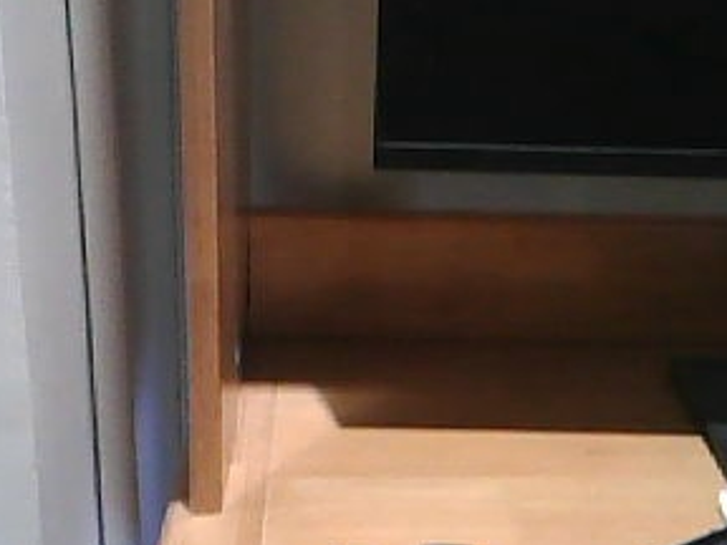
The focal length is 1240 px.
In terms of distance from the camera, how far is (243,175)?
2.243 feet

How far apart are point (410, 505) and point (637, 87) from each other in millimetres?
220

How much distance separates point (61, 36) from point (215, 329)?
15.9 cm

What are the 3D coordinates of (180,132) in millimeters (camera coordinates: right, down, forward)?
(-74, -57, 514)

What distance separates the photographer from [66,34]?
1.932 feet

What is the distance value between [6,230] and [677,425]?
370mm

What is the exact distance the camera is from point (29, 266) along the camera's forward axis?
20.98 inches

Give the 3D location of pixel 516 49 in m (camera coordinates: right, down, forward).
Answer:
(0.068, -0.100, 0.561)

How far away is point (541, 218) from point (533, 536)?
0.821 feet

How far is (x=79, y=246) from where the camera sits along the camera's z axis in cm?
61.6

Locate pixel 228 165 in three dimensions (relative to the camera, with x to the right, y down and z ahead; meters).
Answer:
(-0.061, -0.048, 0.569)

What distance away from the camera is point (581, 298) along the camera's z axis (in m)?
0.776

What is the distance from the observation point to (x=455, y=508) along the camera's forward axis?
1.921 feet

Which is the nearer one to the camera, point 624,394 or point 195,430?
point 195,430

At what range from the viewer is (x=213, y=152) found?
50.8 centimetres

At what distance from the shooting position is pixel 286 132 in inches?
30.29

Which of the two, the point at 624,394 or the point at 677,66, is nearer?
the point at 677,66

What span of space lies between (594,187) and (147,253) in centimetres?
27.3

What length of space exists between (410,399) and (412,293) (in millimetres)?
95

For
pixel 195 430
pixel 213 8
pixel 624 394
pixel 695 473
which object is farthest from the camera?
pixel 624 394

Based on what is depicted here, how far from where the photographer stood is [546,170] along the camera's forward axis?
57.7 centimetres

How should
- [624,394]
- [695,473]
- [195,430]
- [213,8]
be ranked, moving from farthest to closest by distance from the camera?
1. [624,394]
2. [695,473]
3. [195,430]
4. [213,8]
